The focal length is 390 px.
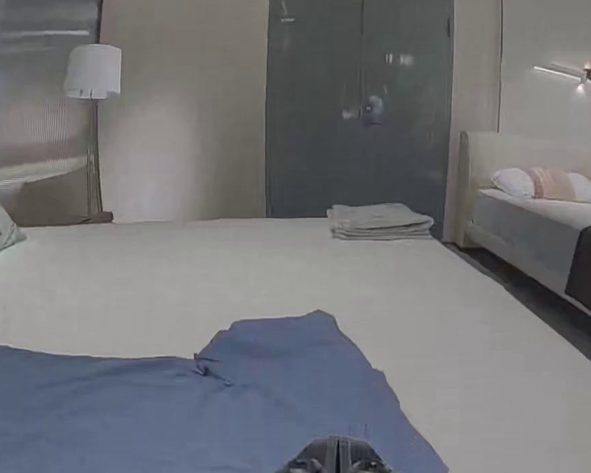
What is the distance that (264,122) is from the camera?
112.34 inches

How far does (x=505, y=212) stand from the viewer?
87.98 inches

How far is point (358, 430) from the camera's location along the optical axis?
0.341 m

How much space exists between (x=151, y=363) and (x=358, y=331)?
29.9 centimetres

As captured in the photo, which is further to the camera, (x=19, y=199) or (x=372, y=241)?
(x=19, y=199)

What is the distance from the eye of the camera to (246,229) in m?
1.221

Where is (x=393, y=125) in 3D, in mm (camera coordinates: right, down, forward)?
(737, -870, 2856)

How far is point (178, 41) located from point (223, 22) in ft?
1.217

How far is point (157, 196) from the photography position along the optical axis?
295.0 cm

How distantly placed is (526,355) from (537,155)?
9.272 feet

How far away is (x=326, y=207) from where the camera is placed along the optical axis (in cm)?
300.8

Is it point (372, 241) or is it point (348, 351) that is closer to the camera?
point (348, 351)

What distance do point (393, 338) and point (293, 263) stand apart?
1.280ft

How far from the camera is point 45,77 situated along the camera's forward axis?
205.7cm

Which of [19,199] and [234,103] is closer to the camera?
[19,199]

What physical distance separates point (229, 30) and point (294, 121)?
88.5cm

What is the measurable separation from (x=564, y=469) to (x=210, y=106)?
117.03 inches

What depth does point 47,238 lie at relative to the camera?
1.227 m

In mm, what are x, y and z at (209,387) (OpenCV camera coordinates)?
(-103, 171, 416)

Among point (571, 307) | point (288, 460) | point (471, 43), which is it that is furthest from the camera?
point (471, 43)

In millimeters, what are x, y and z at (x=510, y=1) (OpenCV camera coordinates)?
(1719, -2063, 2543)

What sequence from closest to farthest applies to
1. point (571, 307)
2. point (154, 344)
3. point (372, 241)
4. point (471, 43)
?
1. point (154, 344)
2. point (372, 241)
3. point (571, 307)
4. point (471, 43)

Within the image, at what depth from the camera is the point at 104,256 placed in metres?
0.975
